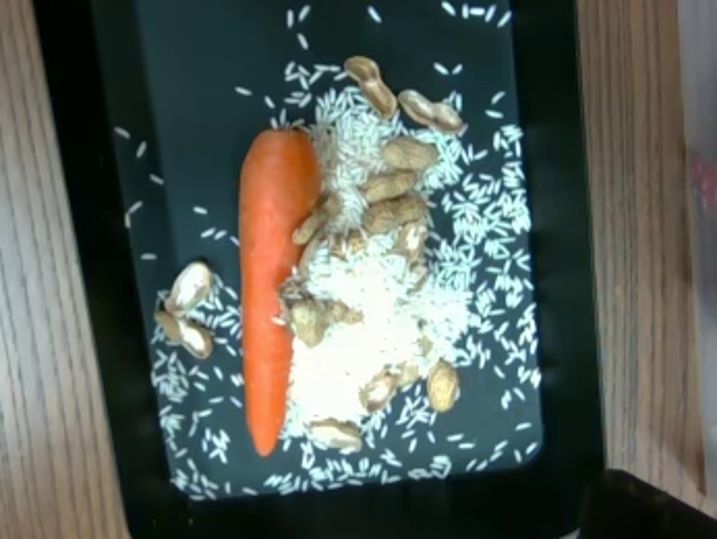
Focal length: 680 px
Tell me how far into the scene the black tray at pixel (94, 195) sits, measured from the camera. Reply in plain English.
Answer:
I'd estimate 27.9 cm.
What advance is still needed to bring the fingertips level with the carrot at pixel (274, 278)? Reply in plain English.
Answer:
16.1 cm forward.
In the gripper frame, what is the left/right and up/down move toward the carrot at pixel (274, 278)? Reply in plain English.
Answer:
Go 0.5 cm right and 5.0 cm down.
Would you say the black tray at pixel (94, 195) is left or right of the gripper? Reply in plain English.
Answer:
Should be left.
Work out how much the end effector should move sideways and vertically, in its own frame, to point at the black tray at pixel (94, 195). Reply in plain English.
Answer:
Shift 7.0 cm left and 2.7 cm down.
